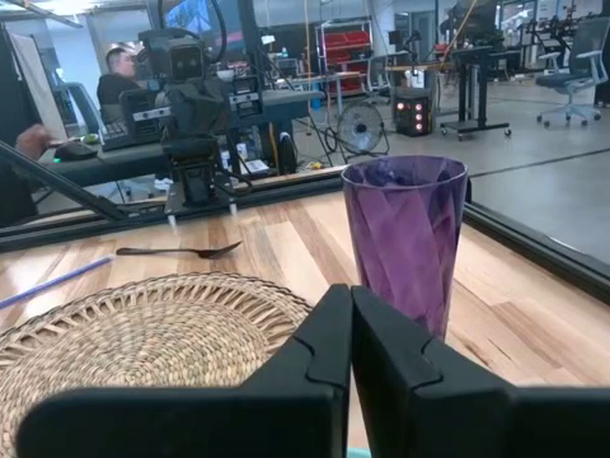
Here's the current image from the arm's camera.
Q: pixel (115, 237) further than 20 inches from cam
(a) No
(b) Yes
A: (b)
Q: Which one is less deep in the scene, pixel (362, 291) or pixel (13, 113)?
(a) pixel (362, 291)
(b) pixel (13, 113)
A: (a)
Q: What depth does the camera see pixel (357, 204) at?
(a) 39.8 inches
(b) 11.2 inches
(c) 21.1 inches
(d) 75.0 inches
A: (b)
Q: How much farther from the viewer is pixel (427, 74) than pixel (303, 251)?
(a) 331.5 inches
(b) 174.6 inches
A: (b)
Q: In this picture, how far from the camera is pixel (497, 97)?
(a) 247.1 inches
(b) 425.6 inches
(c) 733.3 inches
A: (a)
Q: In the actual world, pixel (497, 97) is how far from pixel (13, 113)?
(a) 513.7 inches
(b) 244.2 inches
A: (b)
